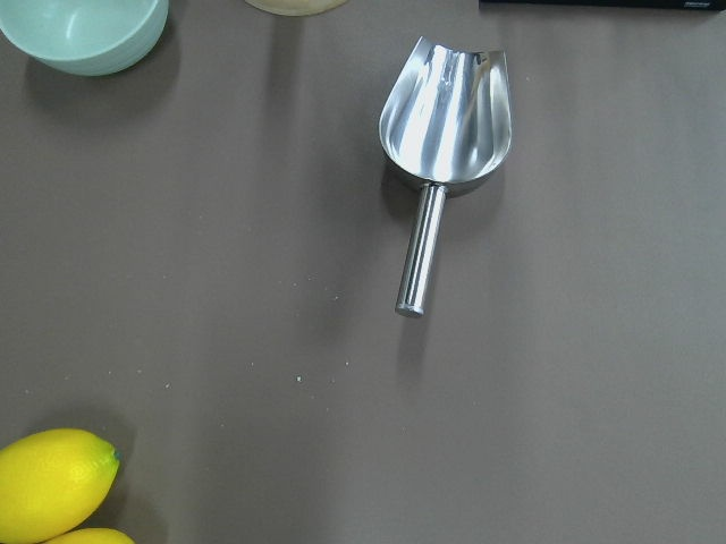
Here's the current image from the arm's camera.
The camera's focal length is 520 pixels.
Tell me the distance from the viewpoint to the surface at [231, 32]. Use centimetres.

45.4

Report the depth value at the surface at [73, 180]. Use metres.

0.427

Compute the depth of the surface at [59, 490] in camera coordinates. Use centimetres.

32.2

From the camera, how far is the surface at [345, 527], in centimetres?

36.0

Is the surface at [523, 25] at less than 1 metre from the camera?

Yes.

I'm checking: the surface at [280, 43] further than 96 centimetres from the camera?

No.

